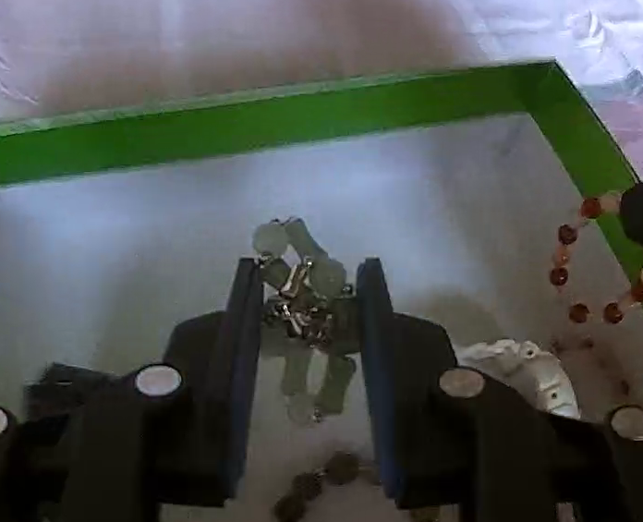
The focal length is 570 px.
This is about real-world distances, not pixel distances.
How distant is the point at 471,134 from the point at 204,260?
141mm

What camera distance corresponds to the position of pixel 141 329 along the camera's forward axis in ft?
0.759

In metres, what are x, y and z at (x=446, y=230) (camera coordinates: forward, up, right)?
(0.272, 0.014, 0.061)

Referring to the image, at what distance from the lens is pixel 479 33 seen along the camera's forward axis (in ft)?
1.168

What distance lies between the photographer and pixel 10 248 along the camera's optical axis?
0.233m

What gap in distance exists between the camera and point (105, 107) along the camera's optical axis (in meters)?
0.287

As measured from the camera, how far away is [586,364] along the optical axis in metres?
0.245

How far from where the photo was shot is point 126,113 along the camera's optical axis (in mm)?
196

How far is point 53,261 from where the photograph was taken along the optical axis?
0.238 metres

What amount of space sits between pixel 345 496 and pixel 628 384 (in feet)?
0.452

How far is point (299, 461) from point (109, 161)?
140 millimetres

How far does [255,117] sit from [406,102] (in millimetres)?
66

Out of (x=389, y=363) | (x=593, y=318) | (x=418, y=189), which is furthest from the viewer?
(x=418, y=189)

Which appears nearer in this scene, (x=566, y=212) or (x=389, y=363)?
(x=389, y=363)

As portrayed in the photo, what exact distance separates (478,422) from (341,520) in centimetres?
15.3

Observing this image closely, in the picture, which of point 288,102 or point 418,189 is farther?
point 418,189

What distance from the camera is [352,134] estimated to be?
242mm

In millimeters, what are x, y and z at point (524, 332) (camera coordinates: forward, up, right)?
(251, -36, 93)

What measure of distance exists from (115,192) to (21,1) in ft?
0.675

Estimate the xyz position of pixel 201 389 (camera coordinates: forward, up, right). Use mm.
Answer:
(83, -20, -18)

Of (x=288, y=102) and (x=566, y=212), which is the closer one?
(x=288, y=102)

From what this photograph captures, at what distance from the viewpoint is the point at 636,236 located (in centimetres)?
15.3

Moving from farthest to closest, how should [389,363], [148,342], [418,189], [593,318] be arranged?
[418,189], [593,318], [148,342], [389,363]
